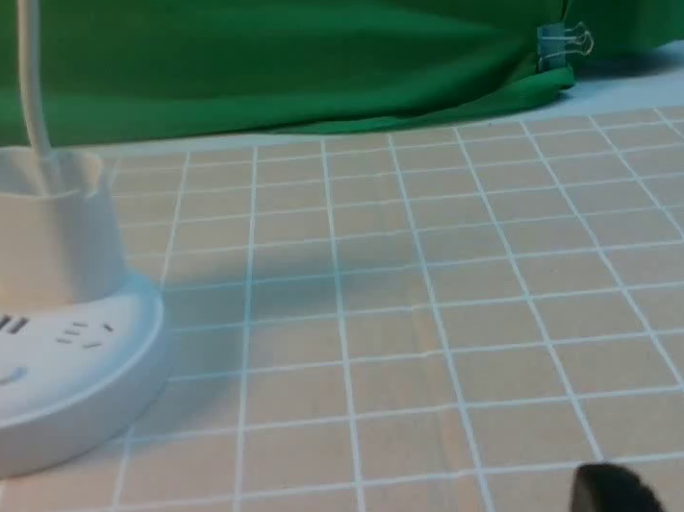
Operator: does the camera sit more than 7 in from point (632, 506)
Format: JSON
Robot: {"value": false}
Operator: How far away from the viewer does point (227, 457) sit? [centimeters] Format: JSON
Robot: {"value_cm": 34.9}
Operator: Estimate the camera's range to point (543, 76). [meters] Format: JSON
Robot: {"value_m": 0.605}
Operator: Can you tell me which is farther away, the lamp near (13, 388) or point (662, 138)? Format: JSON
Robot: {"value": "point (662, 138)"}
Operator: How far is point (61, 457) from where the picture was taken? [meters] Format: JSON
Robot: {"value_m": 0.350}
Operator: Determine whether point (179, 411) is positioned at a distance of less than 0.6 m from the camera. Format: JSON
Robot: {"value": true}
